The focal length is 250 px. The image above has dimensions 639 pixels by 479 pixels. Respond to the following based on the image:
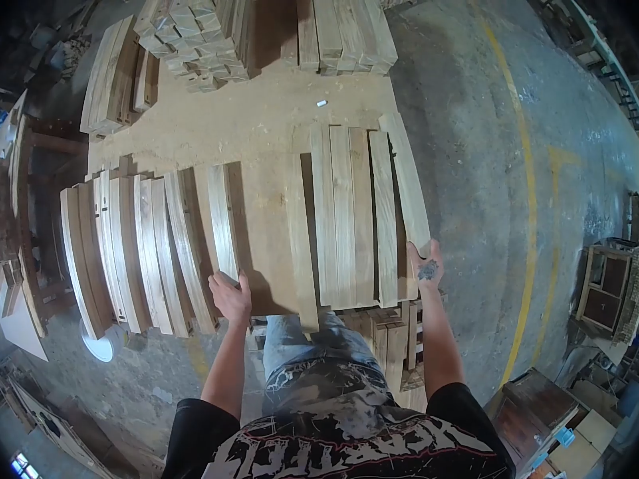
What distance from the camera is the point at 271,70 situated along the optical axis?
562mm

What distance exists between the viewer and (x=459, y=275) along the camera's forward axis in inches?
53.40

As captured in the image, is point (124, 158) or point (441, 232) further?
point (441, 232)

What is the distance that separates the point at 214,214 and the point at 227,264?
128mm

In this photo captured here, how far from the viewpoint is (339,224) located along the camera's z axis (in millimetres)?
582

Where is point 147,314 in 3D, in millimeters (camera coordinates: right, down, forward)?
(-505, 218, 568)

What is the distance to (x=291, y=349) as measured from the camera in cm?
65.1

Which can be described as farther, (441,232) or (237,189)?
(441,232)

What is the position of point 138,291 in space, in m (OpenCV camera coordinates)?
(-0.520, 0.149, 0.556)

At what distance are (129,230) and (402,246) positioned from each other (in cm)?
74.8

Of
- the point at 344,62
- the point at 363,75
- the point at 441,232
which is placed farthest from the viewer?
the point at 441,232

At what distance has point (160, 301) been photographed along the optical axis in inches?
22.55

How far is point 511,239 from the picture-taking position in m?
1.354

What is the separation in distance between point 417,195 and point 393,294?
25.9 cm

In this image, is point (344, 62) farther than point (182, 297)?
No

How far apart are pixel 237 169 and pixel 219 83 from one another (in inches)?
10.81

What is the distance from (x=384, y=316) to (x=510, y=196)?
1.237 metres

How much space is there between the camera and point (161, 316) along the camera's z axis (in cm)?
57.7

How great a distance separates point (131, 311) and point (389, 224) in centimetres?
74.2

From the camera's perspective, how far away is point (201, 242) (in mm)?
603

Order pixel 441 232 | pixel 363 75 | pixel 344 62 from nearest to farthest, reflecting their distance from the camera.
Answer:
pixel 344 62
pixel 363 75
pixel 441 232

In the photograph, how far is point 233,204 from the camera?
60.3 centimetres

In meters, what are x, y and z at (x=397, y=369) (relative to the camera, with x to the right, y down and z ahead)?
(0.393, 0.649, 1.063)
